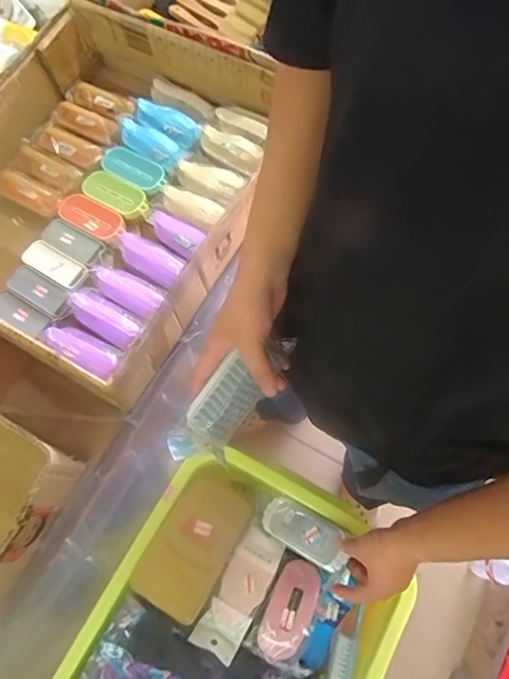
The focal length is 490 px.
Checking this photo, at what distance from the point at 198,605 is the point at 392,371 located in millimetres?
466

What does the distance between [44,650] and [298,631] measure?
17.50 inches

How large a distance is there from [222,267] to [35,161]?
1.333 feet

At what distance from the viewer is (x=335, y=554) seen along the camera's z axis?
0.674 m

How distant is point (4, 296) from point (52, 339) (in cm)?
12.7

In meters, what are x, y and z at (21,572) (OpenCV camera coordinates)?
(-0.318, 0.318, 0.673)

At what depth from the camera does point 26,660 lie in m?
0.761

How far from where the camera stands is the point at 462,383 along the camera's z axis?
1.197 feet

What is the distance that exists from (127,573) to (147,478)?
35.3cm

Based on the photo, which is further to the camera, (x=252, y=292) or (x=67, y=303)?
(x=67, y=303)

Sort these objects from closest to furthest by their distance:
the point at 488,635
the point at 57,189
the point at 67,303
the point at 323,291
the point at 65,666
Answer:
the point at 323,291 < the point at 65,666 < the point at 67,303 < the point at 57,189 < the point at 488,635

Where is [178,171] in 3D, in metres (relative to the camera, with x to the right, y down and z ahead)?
(-0.133, -0.295, 0.865)

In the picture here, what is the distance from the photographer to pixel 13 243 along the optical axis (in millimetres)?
934

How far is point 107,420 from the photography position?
752 mm

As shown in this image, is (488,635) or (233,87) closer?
(233,87)

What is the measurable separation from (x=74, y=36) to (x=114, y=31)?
79mm

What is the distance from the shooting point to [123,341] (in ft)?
2.495

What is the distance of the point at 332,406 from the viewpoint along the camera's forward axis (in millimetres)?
555

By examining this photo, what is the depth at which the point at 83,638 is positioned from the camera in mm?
662

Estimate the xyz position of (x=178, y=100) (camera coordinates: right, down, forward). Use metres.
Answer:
(-0.139, -0.434, 0.895)

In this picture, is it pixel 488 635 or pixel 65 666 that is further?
pixel 488 635

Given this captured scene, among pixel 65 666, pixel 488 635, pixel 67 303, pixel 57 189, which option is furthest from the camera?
pixel 488 635

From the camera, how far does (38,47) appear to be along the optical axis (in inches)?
34.01
